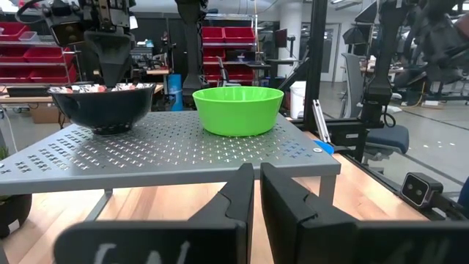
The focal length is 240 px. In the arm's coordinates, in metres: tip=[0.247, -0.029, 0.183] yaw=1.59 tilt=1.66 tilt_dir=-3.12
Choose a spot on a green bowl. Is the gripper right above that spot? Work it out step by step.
Green bowl: pixel (238, 110)
Where the gripper would land: (254, 257)
Error right in the picture ≈ -0.009 m
Error up in the picture ≈ 0.162 m
Picture right, in the arm's axes = (cos(yaw), sin(yaw)) = (cos(1.59), sin(1.59)) = (-0.019, 1.000)
Picture up, in the arm's axes = (-sin(yaw), cos(yaw)) = (-1.000, -0.019)
Move = error right × picture right + error up × picture up = -0.009 × (-0.019, 1.000) + 0.162 × (-1.000, -0.019) = (-0.162, -0.012) m
Goal = tip + move = (0.247, -0.029) + (-0.162, -0.012) = (0.085, -0.041) m
Distance to move = √((-0.162)² + (-0.012)²) = 0.162 m
Lined up (within 0.02 m)? 0.162 ≥ 0.02, so no
